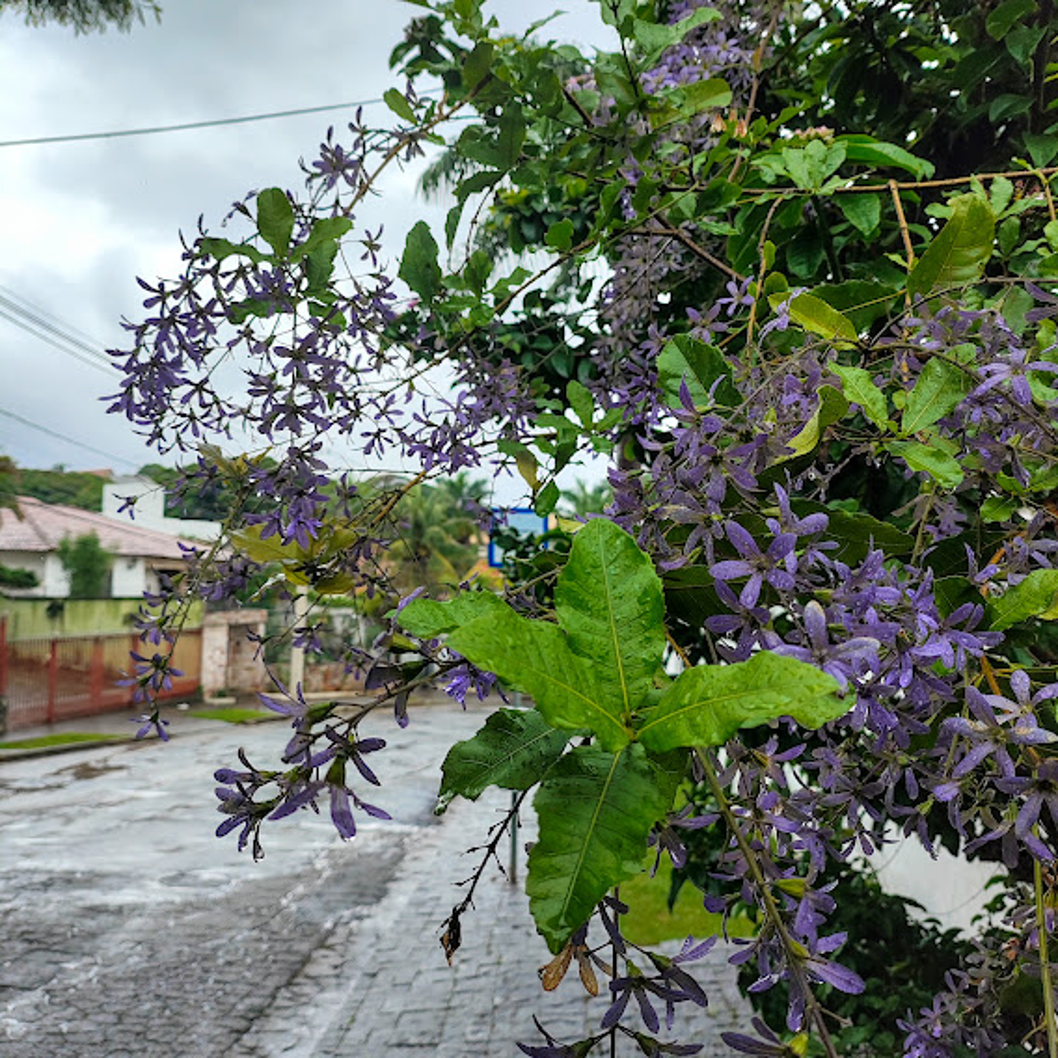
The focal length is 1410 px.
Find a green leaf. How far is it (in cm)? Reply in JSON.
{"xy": [740, 701], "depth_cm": 89.0}
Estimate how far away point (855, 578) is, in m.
0.926
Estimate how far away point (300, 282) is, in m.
1.010
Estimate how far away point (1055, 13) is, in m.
1.188
